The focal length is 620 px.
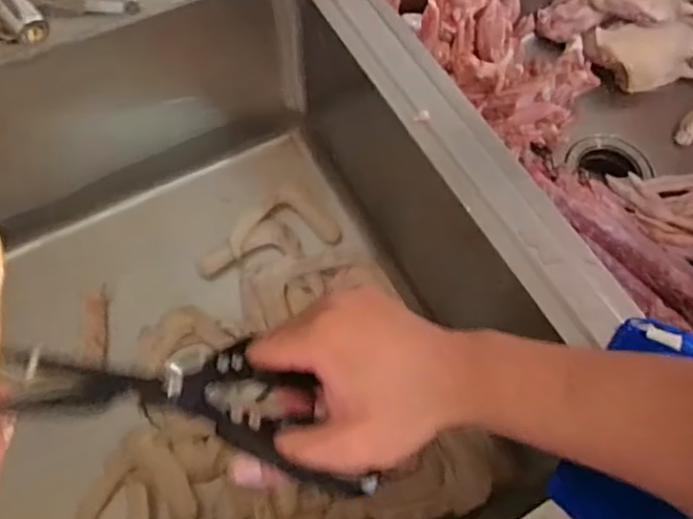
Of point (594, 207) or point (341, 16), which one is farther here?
point (594, 207)

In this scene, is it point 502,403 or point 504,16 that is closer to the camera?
point 502,403

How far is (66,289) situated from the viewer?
712 mm

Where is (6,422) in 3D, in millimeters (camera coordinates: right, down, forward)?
(-146, 69, 280)

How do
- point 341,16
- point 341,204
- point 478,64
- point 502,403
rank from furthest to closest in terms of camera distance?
1. point 341,204
2. point 478,64
3. point 341,16
4. point 502,403

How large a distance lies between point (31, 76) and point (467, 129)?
46.3cm

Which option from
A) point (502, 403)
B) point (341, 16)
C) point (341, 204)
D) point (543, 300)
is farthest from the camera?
point (341, 204)

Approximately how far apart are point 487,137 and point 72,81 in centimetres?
45.4

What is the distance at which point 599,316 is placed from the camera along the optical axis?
0.42 metres

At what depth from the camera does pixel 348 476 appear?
324 millimetres

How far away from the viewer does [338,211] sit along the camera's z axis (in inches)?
28.57

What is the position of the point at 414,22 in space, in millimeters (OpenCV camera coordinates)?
(80, -275, 697)

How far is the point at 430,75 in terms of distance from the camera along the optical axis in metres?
0.52

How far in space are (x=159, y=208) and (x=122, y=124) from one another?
0.341 ft

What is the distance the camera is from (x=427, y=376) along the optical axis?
0.33 m

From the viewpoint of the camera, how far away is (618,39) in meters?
0.80

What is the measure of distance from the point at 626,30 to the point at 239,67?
20.22 inches

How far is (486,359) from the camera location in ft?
1.15

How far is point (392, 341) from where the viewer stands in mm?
332

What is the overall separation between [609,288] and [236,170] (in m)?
0.47

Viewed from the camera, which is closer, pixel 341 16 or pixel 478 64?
pixel 341 16

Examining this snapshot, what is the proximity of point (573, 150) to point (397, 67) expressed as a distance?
0.39m

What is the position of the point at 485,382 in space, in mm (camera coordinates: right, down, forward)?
(77, 67, 343)
